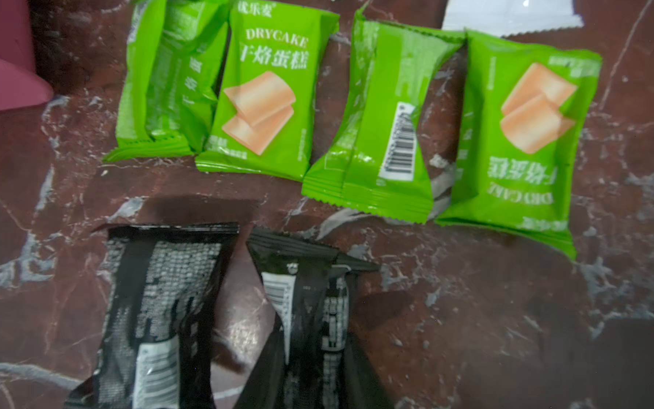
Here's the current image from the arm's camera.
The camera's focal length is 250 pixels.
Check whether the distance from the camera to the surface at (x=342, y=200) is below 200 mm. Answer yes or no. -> yes
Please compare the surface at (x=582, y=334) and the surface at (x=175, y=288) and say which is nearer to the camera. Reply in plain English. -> Pretty sure it's the surface at (x=175, y=288).
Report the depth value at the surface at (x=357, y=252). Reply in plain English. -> I'd estimate 117 mm.
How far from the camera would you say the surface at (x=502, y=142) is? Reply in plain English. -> 100 mm, roughly.
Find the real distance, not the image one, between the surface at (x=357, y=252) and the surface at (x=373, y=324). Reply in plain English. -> 32 mm
